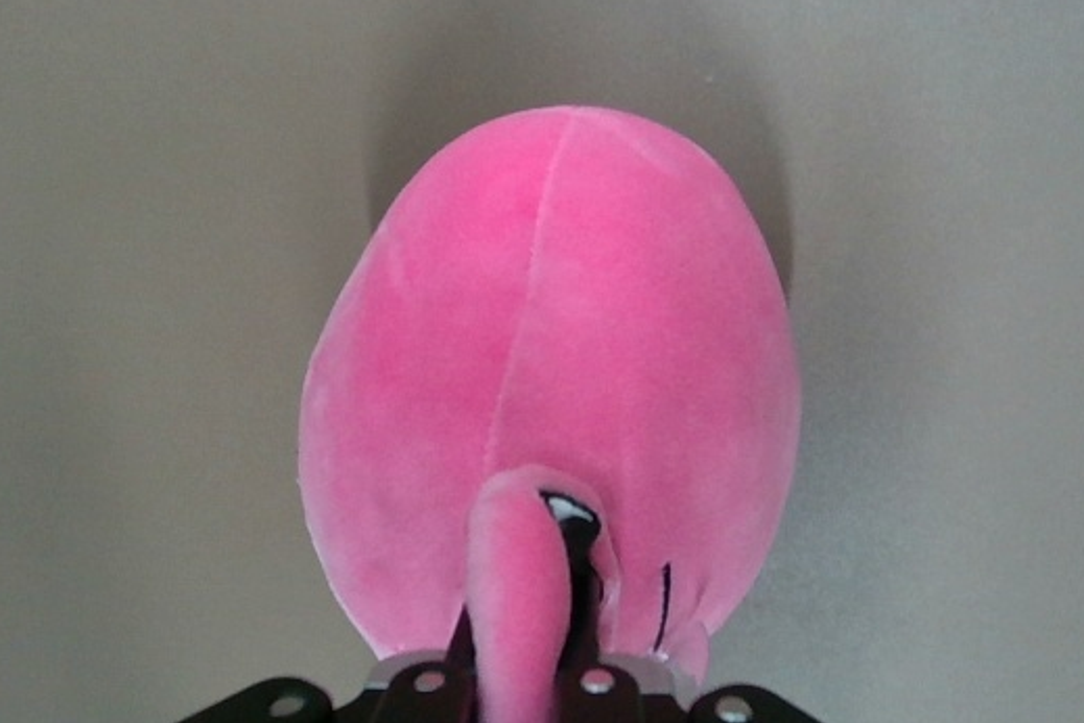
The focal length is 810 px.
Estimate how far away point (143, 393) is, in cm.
35.8
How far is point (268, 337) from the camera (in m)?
0.33
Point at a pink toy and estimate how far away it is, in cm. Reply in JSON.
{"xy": [558, 320], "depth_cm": 17.3}
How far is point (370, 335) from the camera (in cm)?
19.1
